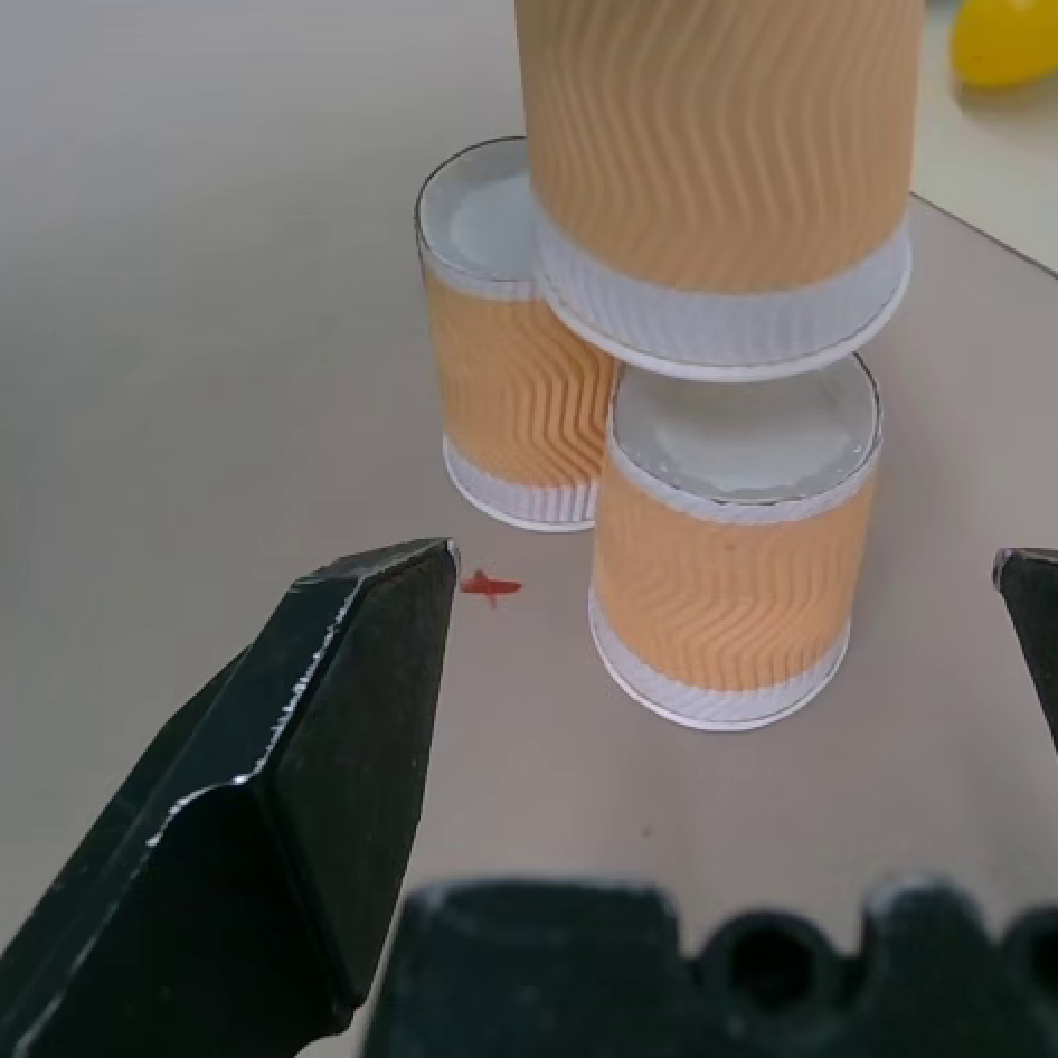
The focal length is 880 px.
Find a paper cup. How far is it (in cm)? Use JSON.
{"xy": [524, 385], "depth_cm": 21.4}
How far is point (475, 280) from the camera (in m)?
0.200
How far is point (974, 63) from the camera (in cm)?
35.7
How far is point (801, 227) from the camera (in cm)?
13.3
